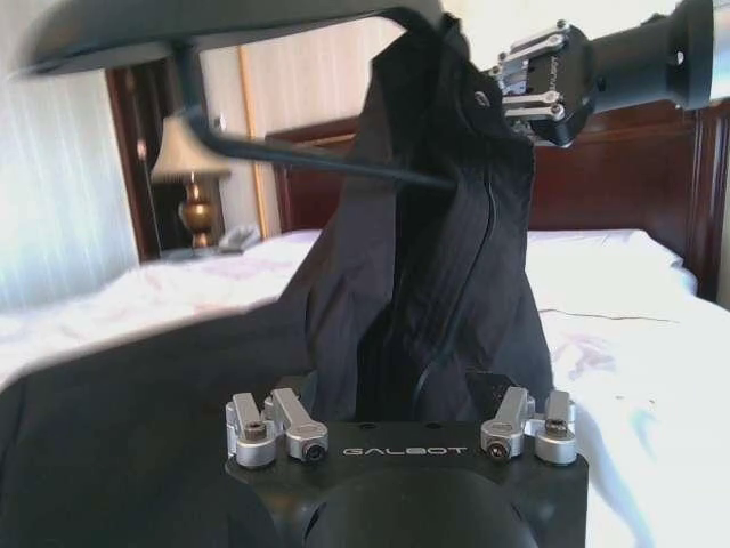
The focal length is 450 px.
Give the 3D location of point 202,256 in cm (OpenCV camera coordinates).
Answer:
(-85.0, -12.1, 230.7)

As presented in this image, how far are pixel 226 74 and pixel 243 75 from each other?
158 millimetres

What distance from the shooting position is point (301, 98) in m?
2.271

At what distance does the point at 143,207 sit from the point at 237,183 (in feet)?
4.262

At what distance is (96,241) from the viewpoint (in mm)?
3390

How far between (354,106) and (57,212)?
7.978 feet

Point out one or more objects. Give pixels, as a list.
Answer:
- raised coat (445, 263)

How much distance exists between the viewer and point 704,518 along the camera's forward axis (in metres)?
0.364

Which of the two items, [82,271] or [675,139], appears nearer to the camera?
[675,139]

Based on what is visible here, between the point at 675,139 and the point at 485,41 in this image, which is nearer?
the point at 675,139

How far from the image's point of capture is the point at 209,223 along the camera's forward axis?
261.2 cm

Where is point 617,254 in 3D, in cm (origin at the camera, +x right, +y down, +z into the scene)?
(65.1, -6.7, 116.5)

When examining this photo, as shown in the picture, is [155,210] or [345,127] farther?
[155,210]

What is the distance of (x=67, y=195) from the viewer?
10.558 feet

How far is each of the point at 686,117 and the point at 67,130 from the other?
3.663 metres

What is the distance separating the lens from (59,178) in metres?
3.172

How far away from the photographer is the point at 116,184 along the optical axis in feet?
11.420

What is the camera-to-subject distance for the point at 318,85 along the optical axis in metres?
2.190
